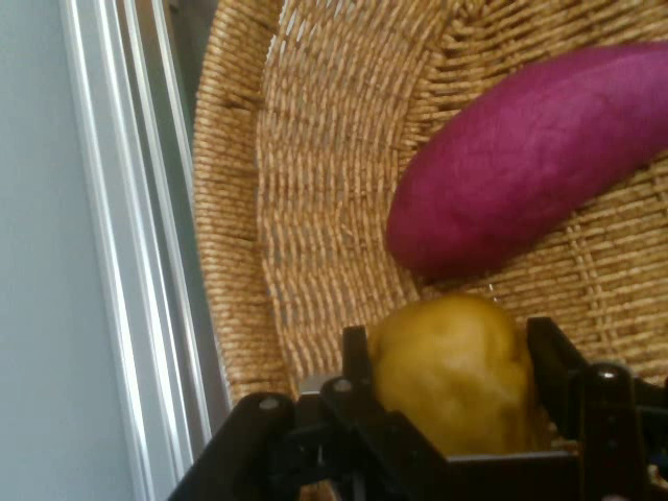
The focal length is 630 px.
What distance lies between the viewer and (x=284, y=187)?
0.782ft

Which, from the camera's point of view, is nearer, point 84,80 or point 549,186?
point 549,186

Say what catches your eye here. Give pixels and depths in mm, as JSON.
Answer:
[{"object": "sweet potato", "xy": [532, 157], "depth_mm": 180}, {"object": "yellow potato", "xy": [454, 381], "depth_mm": 160}]

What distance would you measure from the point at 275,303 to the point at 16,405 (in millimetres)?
260

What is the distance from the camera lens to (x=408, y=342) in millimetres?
169

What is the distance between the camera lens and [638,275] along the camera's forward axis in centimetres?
20.3

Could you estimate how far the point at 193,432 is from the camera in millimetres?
424

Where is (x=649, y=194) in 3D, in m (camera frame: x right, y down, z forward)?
(0.099, -0.017, 0.201)

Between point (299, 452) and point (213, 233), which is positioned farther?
point (213, 233)

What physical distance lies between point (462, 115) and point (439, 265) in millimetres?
49

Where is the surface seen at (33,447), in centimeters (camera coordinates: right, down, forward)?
(-18.8, 12.4, 39.9)

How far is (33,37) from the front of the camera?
482 mm

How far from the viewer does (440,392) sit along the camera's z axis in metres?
0.16

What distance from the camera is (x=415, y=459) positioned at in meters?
0.10

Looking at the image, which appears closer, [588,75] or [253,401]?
[253,401]

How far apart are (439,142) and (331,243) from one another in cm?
6.6

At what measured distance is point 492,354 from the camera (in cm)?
16.3

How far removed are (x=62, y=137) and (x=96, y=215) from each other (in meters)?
0.07
